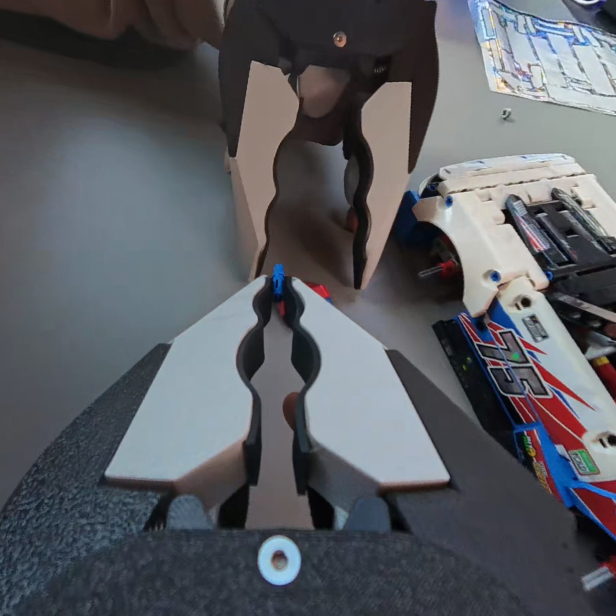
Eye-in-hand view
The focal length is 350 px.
Prompt: The big toy car at pixel 544,324 — depth? Tell me briefly.
Response: Close to 17.0 cm.

Prompt: How far does the camera sit from the surface at 435,416? Tell me briefly.
Response: Approximately 7.8 cm.

Prompt: The surface at 93,378 or the surface at 407,249: which one is farther away from the camera? Tell me briefly.
Response: That would be the surface at 407,249.

Prompt: How far is the surface at 526,315 from me, looking through this camera? Tell me briefly.
Response: 17.4 cm.

Prompt: The surface at 429,346 or the surface at 554,340, farther from camera? Tell me briefly.
Response: The surface at 429,346 is further away.

Prompt: how far is the big toy car at pixel 544,324 from the surface at 429,346 in real life
Tell me briefly.
Response: My estimate is 5.5 cm.

